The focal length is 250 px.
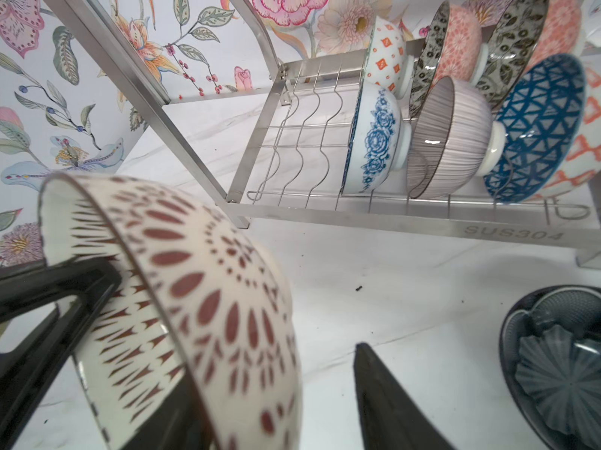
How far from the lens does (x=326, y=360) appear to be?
0.883 ft

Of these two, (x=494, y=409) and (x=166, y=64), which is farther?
(x=166, y=64)

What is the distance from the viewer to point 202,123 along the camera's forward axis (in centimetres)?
55.1

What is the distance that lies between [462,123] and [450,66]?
103 millimetres

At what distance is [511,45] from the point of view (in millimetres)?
314

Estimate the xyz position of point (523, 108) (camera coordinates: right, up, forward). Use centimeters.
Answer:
(20.5, 10.1, 24.2)

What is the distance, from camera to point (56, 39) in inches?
18.46

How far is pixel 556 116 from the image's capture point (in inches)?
7.74

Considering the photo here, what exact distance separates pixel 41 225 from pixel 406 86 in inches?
14.36

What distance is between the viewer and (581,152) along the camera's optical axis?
7.30 inches

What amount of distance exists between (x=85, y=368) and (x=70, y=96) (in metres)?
0.666

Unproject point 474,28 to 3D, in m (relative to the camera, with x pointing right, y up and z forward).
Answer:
(0.178, 0.190, 0.262)

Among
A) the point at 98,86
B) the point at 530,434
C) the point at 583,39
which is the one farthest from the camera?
the point at 98,86

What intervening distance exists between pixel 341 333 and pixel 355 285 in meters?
0.051

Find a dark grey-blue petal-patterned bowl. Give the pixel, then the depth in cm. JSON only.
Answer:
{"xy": [577, 366], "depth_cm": 21.1}

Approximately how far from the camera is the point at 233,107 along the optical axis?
1.797 ft

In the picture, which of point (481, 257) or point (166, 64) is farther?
point (166, 64)

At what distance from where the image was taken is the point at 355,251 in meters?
0.314
